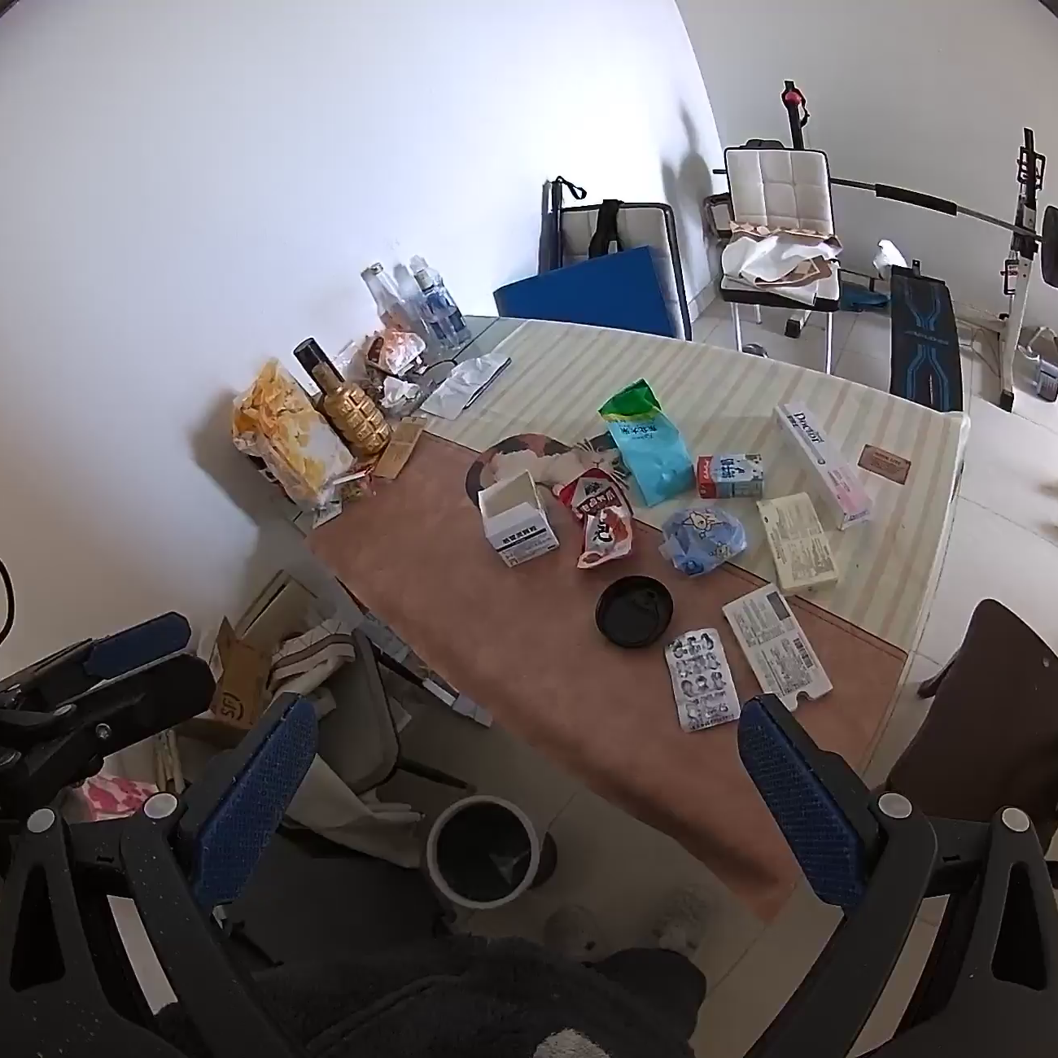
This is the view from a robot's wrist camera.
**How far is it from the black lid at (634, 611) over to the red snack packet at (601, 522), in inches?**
5.4 in

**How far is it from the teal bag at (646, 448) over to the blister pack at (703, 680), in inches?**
12.6 in

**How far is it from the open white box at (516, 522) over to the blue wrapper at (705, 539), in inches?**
9.1 in

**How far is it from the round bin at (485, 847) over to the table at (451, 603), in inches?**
27.9 in

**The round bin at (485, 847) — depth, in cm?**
102.6 cm

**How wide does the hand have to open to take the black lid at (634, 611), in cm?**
9.3 cm

